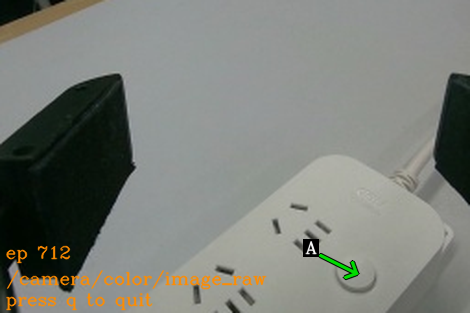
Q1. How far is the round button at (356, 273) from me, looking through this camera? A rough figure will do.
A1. About 15 centimetres.

